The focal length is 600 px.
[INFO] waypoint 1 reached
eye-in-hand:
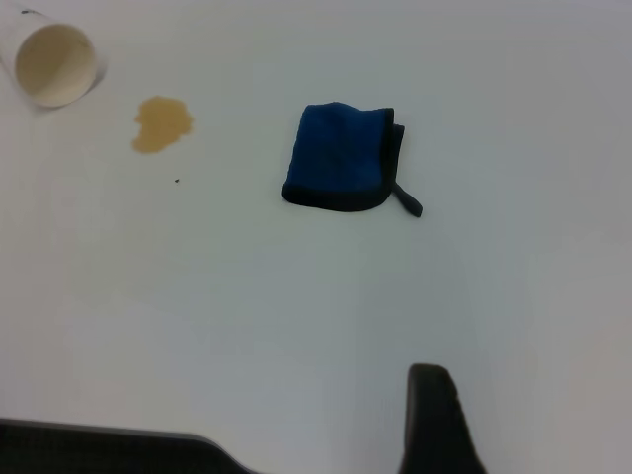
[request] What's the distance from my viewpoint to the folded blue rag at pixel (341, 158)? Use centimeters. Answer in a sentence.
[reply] The z-distance from the camera to the folded blue rag at pixel (341, 158) is 58.5 cm.
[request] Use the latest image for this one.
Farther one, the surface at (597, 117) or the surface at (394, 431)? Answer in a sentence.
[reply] Between the surface at (597, 117) and the surface at (394, 431), the more distant from the lens is the surface at (597, 117).
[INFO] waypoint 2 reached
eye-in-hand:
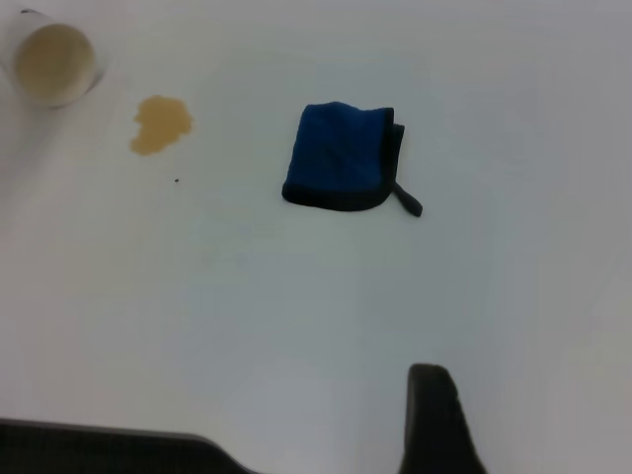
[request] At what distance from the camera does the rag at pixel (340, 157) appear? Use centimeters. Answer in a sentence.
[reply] The camera is separated from the rag at pixel (340, 157) by 58.5 cm.
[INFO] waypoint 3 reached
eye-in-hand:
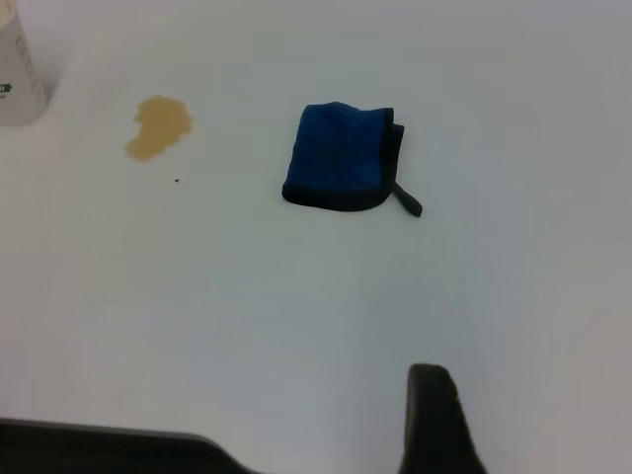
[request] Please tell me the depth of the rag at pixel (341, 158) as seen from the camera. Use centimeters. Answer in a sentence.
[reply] From where the picture was taken, the rag at pixel (341, 158) is about 58.5 cm away.
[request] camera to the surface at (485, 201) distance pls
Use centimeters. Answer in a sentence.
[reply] The camera is separated from the surface at (485, 201) by 57.7 cm.
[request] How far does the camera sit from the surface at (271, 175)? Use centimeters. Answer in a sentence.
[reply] The range from the camera to the surface at (271, 175) is 59.9 cm.
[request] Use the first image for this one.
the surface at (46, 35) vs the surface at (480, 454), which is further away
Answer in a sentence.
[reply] Of the pair the surface at (46, 35) and the surface at (480, 454), the one farther out is the surface at (46, 35).
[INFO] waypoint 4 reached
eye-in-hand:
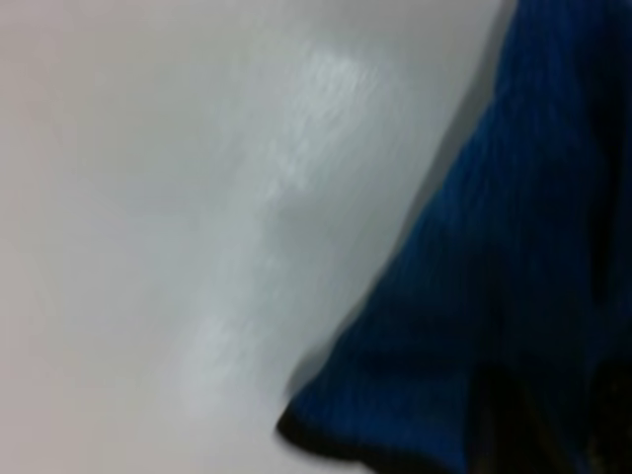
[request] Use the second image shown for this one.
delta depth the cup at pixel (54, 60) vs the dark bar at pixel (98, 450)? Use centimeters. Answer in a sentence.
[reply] The cup at pixel (54, 60) sits deeper in the scene than the dark bar at pixel (98, 450), by 17.4 cm.
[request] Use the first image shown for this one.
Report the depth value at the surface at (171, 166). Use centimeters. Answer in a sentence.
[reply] The picture puts the surface at (171, 166) at a depth of 60.7 cm.
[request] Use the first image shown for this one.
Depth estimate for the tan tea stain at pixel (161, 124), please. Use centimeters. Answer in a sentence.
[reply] Looking through the camera, the tan tea stain at pixel (161, 124) is about 63.8 cm away.
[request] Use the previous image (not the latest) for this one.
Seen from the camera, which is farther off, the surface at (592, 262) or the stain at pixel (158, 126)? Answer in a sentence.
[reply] Checking the surface at (592, 262) against the stain at pixel (158, 126), the farther from the camera turns out to be the stain at pixel (158, 126).
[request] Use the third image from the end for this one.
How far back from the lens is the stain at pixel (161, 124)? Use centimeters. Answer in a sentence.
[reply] The stain at pixel (161, 124) lies at roughly 63.6 cm from the camera.
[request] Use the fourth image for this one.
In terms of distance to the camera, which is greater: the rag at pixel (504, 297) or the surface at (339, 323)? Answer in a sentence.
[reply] Depth comparison of the rag at pixel (504, 297) and the surface at (339, 323): the farther is the surface at (339, 323).
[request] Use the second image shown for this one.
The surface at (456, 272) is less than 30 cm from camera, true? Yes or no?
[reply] no
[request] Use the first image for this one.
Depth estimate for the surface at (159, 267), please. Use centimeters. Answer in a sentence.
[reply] The surface at (159, 267) sits 54.6 cm from the camera.
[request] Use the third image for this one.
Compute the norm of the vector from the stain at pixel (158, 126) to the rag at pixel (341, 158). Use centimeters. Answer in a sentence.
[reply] In the real scene, the stain at pixel (158, 126) and the rag at pixel (341, 158) are separated by 20.1 cm, point to point.
